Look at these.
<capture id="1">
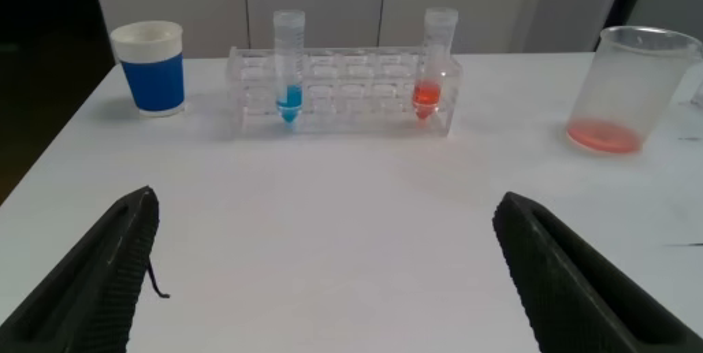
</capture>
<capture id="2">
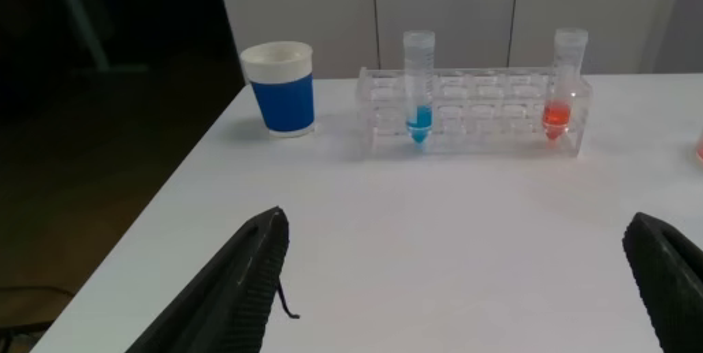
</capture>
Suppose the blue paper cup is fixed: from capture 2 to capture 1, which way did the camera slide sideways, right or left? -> right
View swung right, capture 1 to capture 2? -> no
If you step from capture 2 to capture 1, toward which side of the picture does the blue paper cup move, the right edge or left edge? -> left edge
